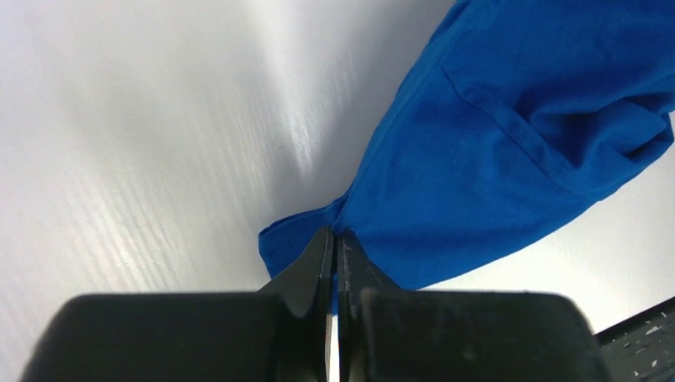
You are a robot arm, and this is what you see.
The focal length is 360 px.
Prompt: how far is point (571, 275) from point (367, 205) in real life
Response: about 15.2 cm

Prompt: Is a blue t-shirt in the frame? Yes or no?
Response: yes

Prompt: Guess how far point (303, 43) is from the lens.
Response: about 15.7 cm

